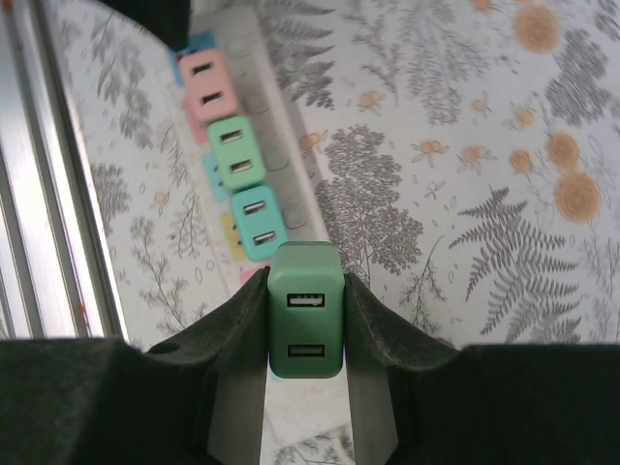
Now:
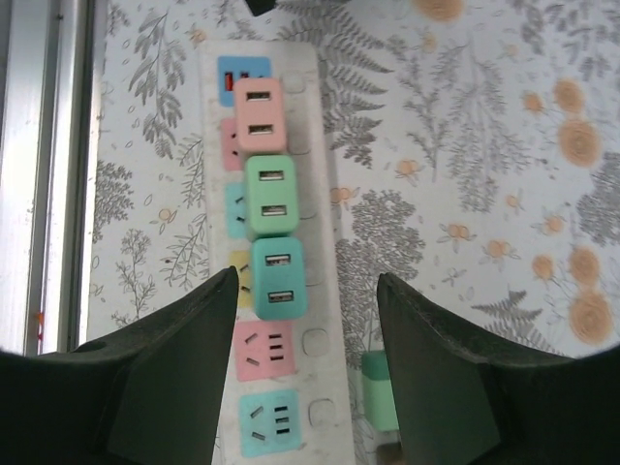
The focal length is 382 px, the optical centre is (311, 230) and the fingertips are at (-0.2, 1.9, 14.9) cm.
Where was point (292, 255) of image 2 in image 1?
[266, 200]
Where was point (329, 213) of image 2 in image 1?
[301, 159]
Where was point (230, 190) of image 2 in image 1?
[206, 161]
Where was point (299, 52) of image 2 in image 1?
[238, 17]
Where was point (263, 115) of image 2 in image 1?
[211, 85]
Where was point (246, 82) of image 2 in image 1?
[189, 59]
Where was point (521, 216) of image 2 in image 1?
[490, 117]
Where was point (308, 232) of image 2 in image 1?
[284, 181]
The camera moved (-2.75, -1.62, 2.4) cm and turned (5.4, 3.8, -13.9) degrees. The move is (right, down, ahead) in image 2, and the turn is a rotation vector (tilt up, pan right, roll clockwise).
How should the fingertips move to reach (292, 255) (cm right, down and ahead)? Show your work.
Same point in image 1: (266, 200)
Lens distortion: small
Without the rotation = (266, 200) rotated by (-5.4, -3.8, 13.9) degrees = (245, 223)
Shift in x = 245 − 292 = -47 px
Pixels from centre = 245 − 311 = -66 px
Depth = (focal length × move right − pixels from centre × move ahead) / shift = (382 × (-2.75) − (-66) × 2.4) / (-47) = (-1050.5 − (-158.4)) / (-47) = -892.1 / (-47) = 19.0 cm
Right of the camera = (x − centre x) × depth / focal length = (292 − 311) × 19.0 / 382 = -0.9 cm
Down from the camera = (y − centre y) × depth / focal length = (255 − 230) × 19.0 / 382 = 1.2 cm
Offset = (right, down, depth) − fingertips = (-0.9, 1.2, 19.0) − (-0.2, 1.9, 14.9) = (-0.7, -0.7, 4.1) cm
Between the fingers? no
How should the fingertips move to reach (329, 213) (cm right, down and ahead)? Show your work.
Same point in image 1: (301, 159)
Lens distortion: small
Without the rotation = (301, 159) rotated by (-5.4, -3.8, 13.9) degrees = (289, 192)
Shift in x = 289 − 329 = -40 px
Pixels from centre = 289 − 311 = -22 px
Depth = (focal length × move right − pixels from centre × move ahead) / shift = (382 × (-2.75) − (-22) × 2.4) / (-40) = (-1050.5 − (-52.8)) / (-40) = -997.7 / (-40) = 24.9 cm
Right of the camera = (x − centre x) × depth / focal length = (329 − 311) × 24.9 / 382 = 1.2 cm
Down from the camera = (y − centre y) × depth / focal length = (213 − 230) × 24.9 / 382 = -1.1 cm
Offset = (right, down, depth) − fingertips = (1.2, -1.1, 24.9) − (-0.2, 1.9, 14.9) = (1.4, -3.0, 10.0) cm
Between the fingers? no
